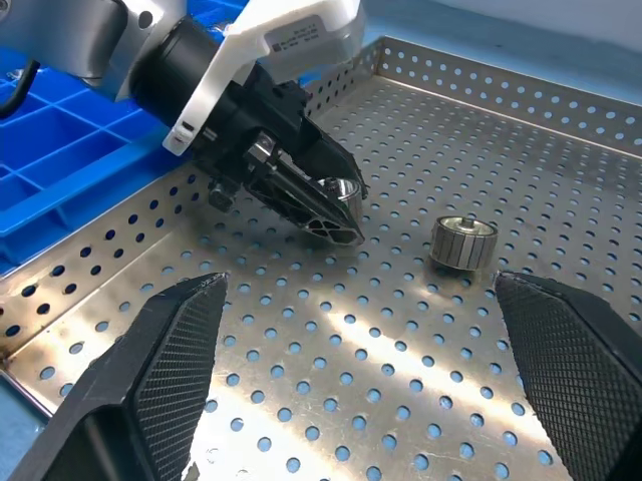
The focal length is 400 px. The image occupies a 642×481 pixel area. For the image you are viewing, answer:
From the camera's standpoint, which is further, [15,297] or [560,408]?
[15,297]

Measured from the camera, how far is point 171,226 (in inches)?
9.96

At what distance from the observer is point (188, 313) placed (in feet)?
0.258

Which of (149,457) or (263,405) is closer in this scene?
(149,457)

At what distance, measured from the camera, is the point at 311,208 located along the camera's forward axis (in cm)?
22.8

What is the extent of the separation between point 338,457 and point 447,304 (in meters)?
0.105

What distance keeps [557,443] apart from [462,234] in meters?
0.164

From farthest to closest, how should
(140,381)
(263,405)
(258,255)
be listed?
(258,255) → (263,405) → (140,381)

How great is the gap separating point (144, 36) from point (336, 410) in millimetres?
192

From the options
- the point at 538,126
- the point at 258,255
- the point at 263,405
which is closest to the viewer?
the point at 263,405

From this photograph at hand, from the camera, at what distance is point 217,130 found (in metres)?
0.207

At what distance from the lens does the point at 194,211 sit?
10.49 inches

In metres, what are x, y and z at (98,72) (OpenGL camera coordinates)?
(-0.103, 0.080, -0.188)

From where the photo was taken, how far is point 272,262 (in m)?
0.241

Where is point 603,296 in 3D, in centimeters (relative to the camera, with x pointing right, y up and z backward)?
(17.9, -3.5, -24.3)

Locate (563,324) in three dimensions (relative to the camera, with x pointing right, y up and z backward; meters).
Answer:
(0.048, -0.016, -0.075)

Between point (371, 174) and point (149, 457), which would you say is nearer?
point (149, 457)

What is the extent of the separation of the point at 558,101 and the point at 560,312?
14.15 inches

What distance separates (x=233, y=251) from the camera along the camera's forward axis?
0.246m

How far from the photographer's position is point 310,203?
22.6 centimetres

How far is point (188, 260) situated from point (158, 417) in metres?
0.183

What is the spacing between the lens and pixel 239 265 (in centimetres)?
23.9

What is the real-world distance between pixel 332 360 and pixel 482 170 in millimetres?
214
